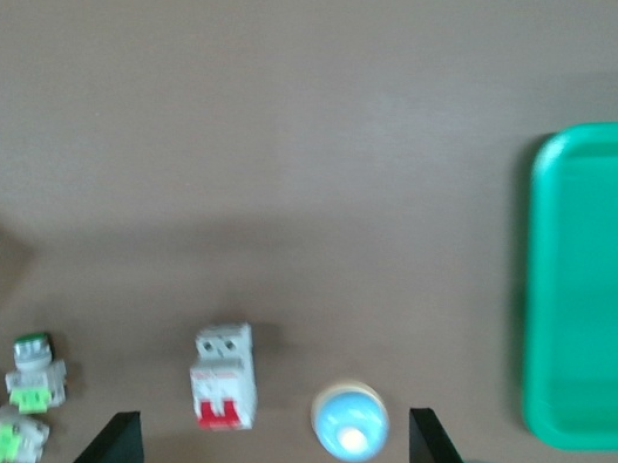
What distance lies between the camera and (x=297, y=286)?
0.392 m

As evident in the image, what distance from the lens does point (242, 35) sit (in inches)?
14.62

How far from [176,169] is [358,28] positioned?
0.187 meters

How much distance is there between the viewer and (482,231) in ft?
1.249

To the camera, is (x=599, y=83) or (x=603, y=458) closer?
(x=599, y=83)

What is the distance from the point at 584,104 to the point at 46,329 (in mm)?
499

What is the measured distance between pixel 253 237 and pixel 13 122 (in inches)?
8.92

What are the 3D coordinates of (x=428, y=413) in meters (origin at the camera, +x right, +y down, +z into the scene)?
(0.038, 0.057, 0.140)

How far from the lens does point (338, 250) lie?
0.387 meters

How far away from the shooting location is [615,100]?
366 mm

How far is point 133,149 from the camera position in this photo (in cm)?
38.4

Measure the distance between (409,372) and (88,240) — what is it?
305 mm

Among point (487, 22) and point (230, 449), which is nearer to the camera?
point (487, 22)

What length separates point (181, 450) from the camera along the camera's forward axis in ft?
1.354

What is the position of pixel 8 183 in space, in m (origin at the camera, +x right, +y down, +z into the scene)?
(-0.261, -0.042, 0.391)

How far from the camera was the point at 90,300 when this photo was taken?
0.400 meters

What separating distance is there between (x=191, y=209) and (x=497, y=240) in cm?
26.0

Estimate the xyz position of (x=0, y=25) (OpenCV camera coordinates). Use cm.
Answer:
(-25.4, -17.0, 37.7)

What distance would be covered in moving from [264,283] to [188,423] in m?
0.153

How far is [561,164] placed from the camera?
37.1cm

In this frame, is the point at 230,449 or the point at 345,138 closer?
the point at 345,138
